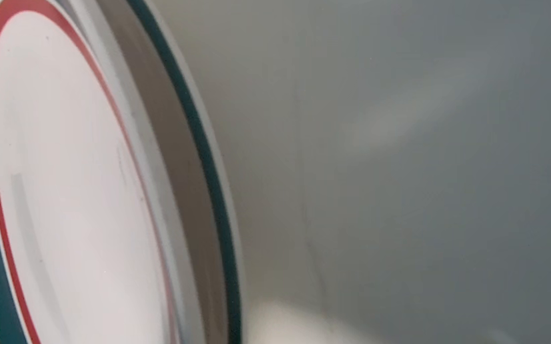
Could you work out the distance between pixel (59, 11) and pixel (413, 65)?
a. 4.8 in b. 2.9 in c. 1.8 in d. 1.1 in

b. 2.9 in

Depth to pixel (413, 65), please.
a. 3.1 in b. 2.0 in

a. 3.1 in

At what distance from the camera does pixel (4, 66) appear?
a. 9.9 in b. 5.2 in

b. 5.2 in

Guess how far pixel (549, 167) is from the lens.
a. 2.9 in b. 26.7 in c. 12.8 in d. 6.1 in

a. 2.9 in

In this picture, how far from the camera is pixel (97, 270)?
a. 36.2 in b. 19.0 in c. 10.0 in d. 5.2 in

d. 5.2 in

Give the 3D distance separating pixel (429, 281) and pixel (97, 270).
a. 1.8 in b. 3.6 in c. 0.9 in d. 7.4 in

b. 3.6 in

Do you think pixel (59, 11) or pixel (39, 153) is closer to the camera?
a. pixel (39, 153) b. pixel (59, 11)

b. pixel (59, 11)

